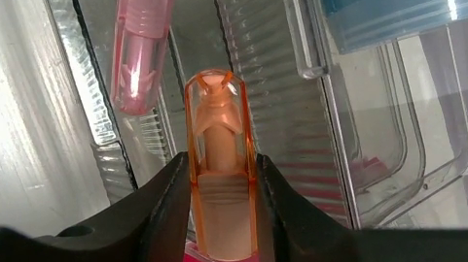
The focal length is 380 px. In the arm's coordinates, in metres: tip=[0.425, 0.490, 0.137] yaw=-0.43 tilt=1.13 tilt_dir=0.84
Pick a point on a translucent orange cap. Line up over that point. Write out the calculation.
Translucent orange cap: pixel (218, 164)
Going straight down, the gripper lands at: (223, 163)
Error right in the picture ≈ -0.009 m
Error up in the picture ≈ -0.001 m
Picture right, in the arm's axes = (cos(yaw), sin(yaw)) = (cos(-0.43), sin(-0.43)) = (0.909, -0.417)
Picture up, in the arm's axes = (-sin(yaw), cos(yaw)) = (0.417, 0.909)
Move = error right · picture right + error up · picture up = -0.009 · (0.909, -0.417) + (-0.001) · (0.417, 0.909) = (-0.009, 0.003) m
Target = tip + move = (0.425, 0.490) + (-0.009, 0.003) = (0.416, 0.493) m
Length of the move = √((-0.009)² + 0.003²) = 0.009 m
Lined up already (within 0.02 m)? 0.009 < 0.02, so yes
